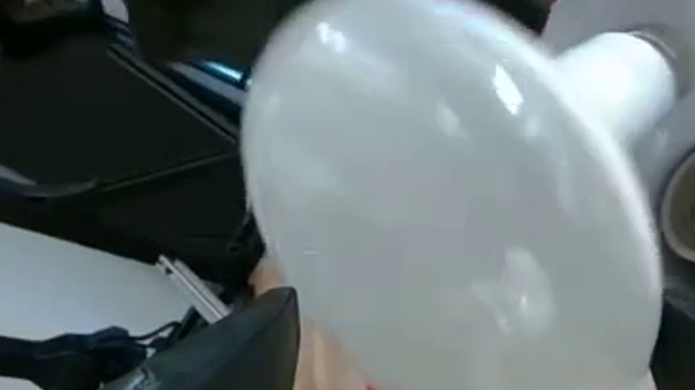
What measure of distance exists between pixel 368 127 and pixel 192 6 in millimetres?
96

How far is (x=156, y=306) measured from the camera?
3.011 meters

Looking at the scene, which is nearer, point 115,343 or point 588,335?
point 588,335

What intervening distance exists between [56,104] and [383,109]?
288.5cm

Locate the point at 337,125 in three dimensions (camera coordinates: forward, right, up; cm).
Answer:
(9.9, -0.1, 1.1)

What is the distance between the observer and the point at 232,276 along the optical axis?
2.589 feet

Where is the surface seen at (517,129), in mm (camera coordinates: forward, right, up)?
(84, 24, 9)

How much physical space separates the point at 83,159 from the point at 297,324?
2933 millimetres

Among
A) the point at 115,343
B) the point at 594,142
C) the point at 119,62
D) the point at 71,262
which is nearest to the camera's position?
the point at 594,142

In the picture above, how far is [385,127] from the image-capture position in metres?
0.094

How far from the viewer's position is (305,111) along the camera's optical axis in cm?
10.2

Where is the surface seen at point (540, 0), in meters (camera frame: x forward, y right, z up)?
(0.162, 0.052, 0.052)

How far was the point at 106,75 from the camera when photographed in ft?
8.607

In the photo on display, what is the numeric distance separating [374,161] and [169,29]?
99mm

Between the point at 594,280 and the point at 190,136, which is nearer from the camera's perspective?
the point at 594,280

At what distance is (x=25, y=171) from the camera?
2867 mm

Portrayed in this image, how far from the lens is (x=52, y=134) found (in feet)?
9.086

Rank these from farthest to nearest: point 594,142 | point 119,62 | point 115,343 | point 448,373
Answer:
point 119,62 → point 115,343 → point 448,373 → point 594,142

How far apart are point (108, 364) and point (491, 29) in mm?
912

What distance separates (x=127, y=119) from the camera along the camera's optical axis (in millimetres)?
2699

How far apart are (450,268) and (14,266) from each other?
10.121 ft

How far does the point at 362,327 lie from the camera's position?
0.113 meters
